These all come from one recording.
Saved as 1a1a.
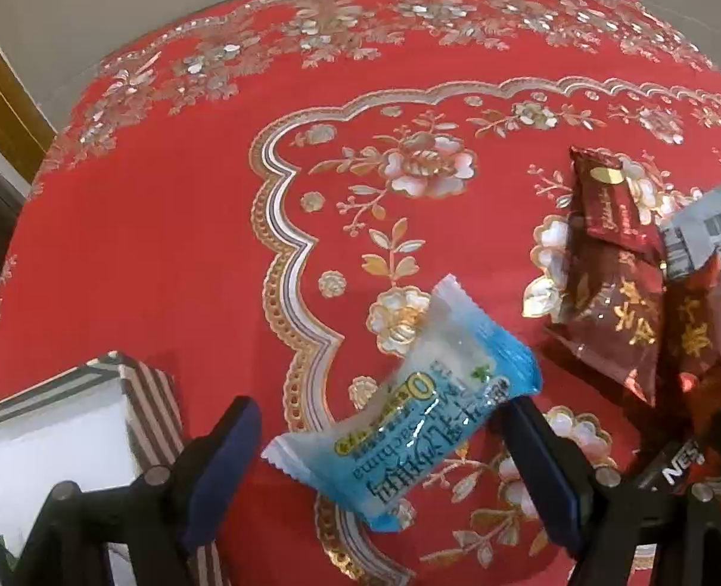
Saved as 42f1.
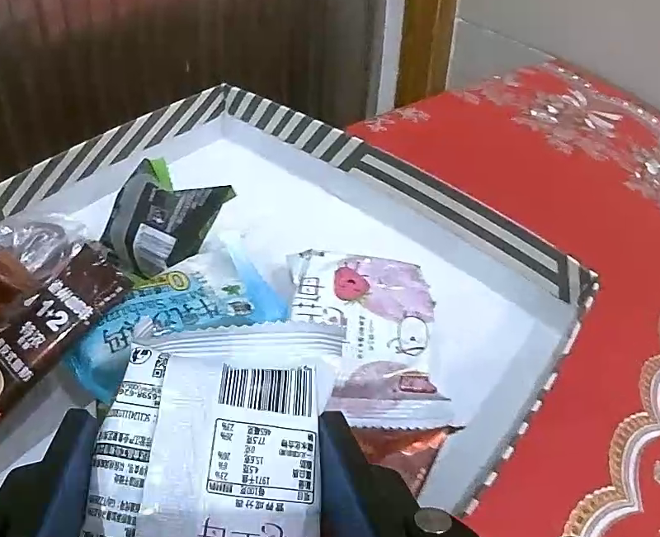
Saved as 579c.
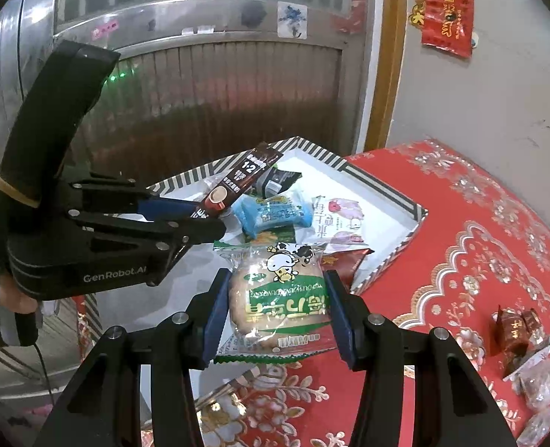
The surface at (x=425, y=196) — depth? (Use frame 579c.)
Roughly 299 mm.
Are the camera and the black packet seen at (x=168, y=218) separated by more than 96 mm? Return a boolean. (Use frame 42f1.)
true
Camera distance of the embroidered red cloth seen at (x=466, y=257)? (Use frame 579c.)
Estimated at 211 mm.
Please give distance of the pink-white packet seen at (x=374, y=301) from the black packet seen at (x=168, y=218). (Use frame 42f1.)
Roughly 83 mm.
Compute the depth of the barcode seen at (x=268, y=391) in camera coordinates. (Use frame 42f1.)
Estimated at 115 mm.
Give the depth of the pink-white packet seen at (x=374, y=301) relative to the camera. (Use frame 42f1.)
It's roughly 183 mm from the lens.
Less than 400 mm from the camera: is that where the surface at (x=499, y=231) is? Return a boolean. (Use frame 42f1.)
true
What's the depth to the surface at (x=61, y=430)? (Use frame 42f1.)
Roughly 94 mm.
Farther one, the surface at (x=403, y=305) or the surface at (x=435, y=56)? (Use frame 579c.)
The surface at (x=435, y=56) is the more distant one.
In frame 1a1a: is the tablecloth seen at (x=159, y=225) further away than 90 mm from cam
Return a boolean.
true
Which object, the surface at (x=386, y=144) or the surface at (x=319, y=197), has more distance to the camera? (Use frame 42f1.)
The surface at (x=386, y=144) is the more distant one.
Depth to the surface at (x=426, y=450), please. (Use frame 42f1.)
Roughly 125 mm.
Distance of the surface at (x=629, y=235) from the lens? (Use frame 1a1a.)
That's 120 mm.
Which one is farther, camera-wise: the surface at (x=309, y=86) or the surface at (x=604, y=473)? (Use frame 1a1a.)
The surface at (x=309, y=86) is the more distant one.
